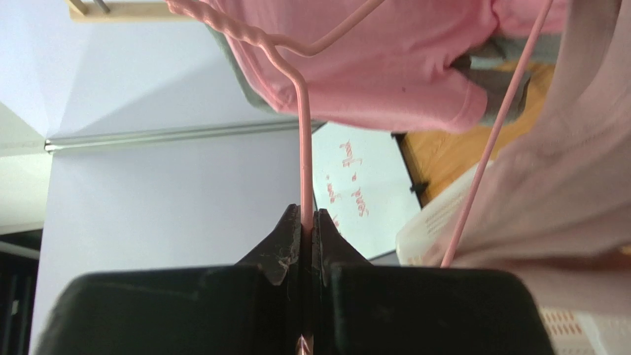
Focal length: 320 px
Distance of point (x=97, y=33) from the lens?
Approximately 630 millimetres.
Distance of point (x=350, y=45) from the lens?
Approximately 292 millimetres.
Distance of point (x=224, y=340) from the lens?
Approximately 30 millimetres.
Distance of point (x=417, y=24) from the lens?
Approximately 311 millimetres.
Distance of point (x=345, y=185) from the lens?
Approximately 851 millimetres.
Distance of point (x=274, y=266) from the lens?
Approximately 78 millimetres.
